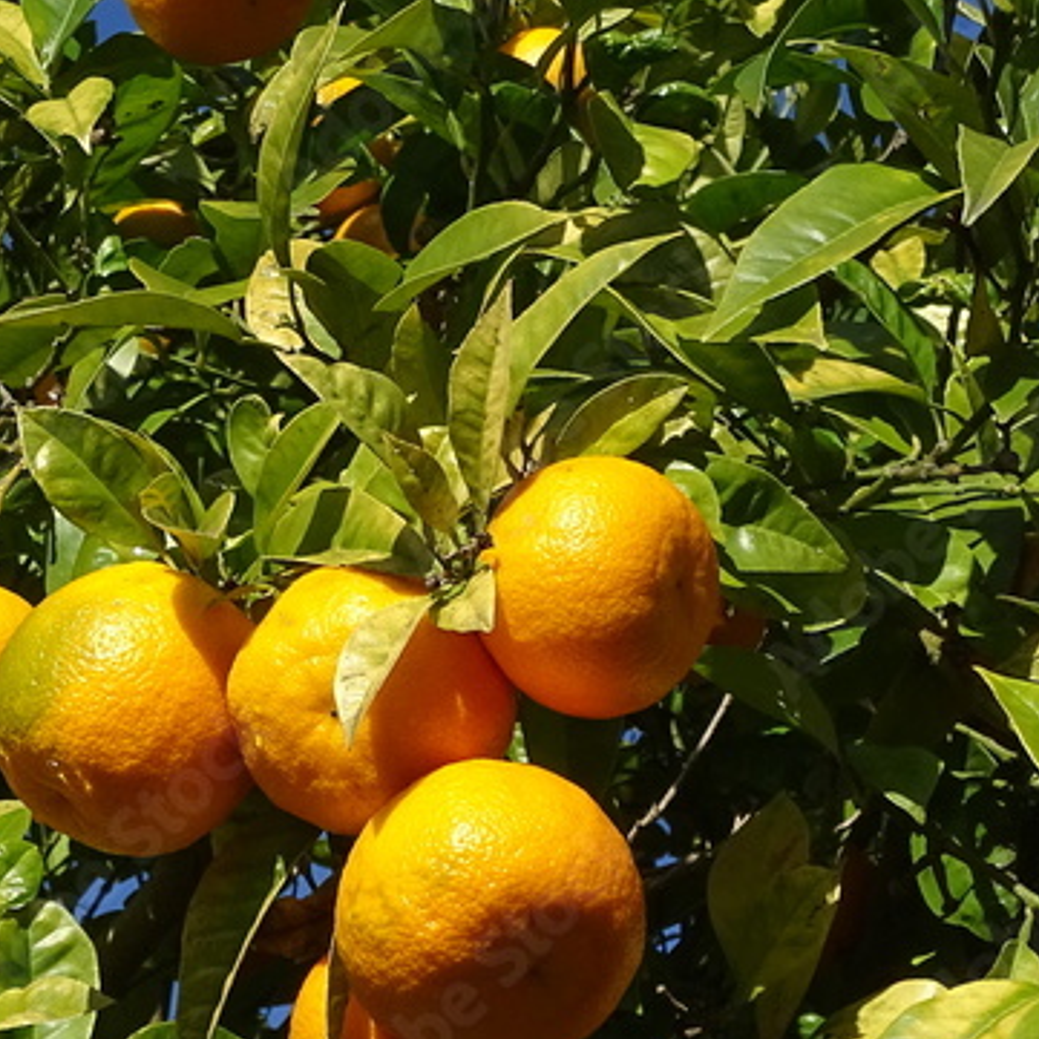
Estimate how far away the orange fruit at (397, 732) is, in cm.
160.1
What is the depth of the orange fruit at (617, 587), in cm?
155.6
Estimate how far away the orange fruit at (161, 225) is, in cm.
260.2
